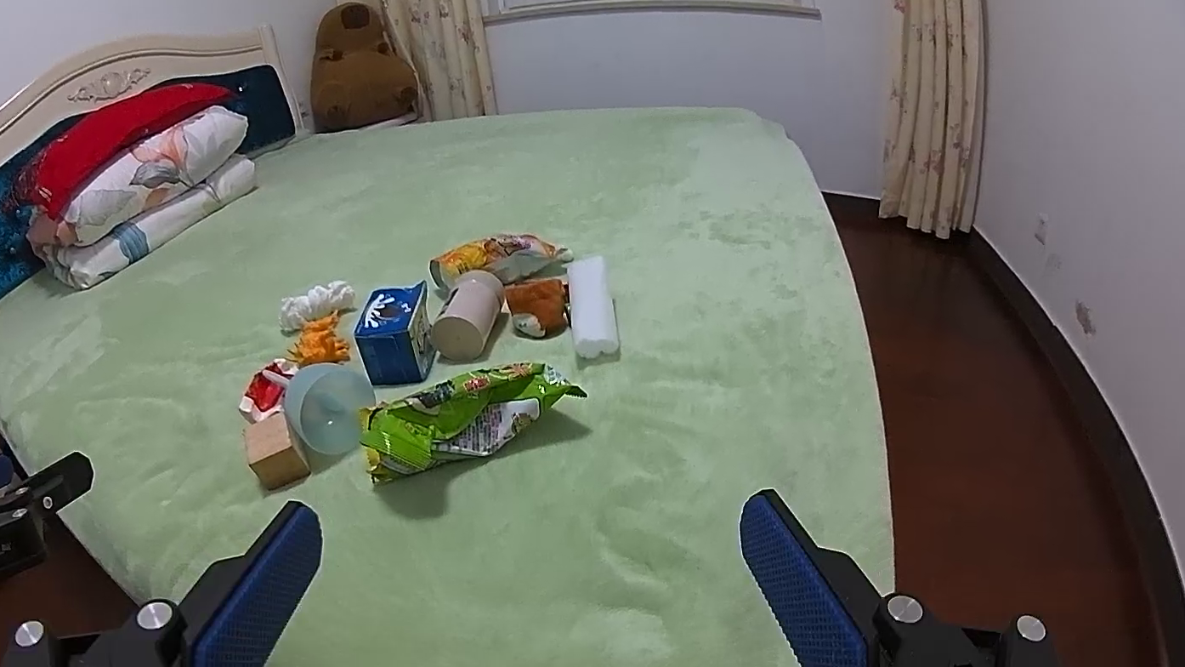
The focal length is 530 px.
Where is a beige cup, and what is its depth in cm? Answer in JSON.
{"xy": [472, 318], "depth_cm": 42.5}
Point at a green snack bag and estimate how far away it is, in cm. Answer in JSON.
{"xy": [463, 420], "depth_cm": 31.5}
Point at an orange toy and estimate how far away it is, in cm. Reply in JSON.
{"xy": [323, 344], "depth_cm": 45.5}
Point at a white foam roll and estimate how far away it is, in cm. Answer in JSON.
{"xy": [595, 305], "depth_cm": 42.3}
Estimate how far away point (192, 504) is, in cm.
31.9
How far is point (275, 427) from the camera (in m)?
0.33
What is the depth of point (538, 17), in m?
2.06
